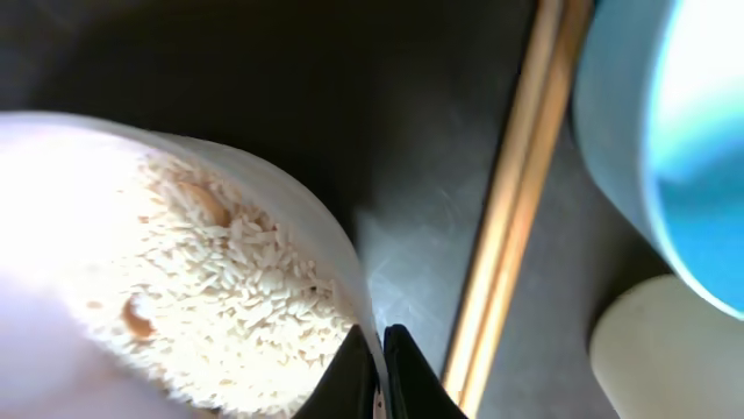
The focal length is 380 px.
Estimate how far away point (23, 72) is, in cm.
10.1
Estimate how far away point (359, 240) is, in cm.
12.4
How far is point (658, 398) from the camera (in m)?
0.109
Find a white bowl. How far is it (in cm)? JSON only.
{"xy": [70, 234], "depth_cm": 10.5}
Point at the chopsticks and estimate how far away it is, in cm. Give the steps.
Location: (512, 198)
Edge pixels: (486, 197), (536, 211)
Apparent size = sqrt((536 - 486)^2 + (211 - 197)^2) = 52 px
Real size ≈ 1.8 cm
Depth = focal length * real size / apparent size = 380 * 1.8 / 52 = 13.2 cm
